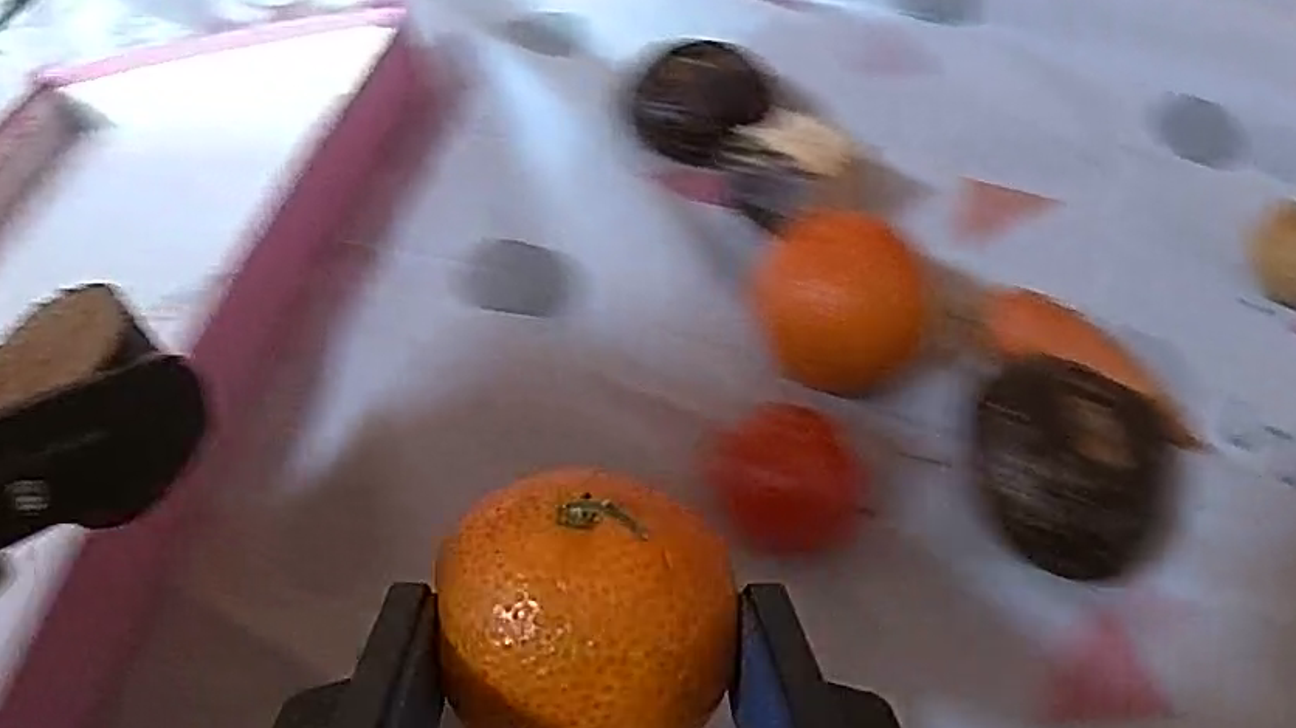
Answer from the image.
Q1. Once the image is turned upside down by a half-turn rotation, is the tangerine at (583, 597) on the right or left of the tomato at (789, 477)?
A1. Right

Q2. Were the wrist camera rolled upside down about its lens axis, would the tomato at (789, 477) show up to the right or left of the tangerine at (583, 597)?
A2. Left

